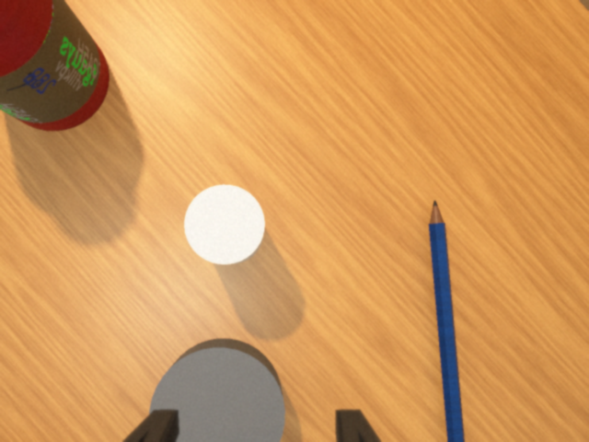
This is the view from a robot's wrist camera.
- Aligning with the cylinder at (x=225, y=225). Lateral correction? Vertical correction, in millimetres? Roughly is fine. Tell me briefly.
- Slide 18 mm to the left and 23 mm up.
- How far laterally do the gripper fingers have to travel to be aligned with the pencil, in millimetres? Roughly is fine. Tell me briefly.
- Roughly 72 mm to the right for the pencil.
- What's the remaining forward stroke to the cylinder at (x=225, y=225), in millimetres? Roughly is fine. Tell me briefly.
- 85 mm in the pointing direction.
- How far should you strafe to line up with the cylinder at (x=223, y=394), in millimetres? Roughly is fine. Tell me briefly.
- Something like 22 mm to the left.
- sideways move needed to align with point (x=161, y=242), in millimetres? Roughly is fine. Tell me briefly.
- Estimate: 54 mm to the left.
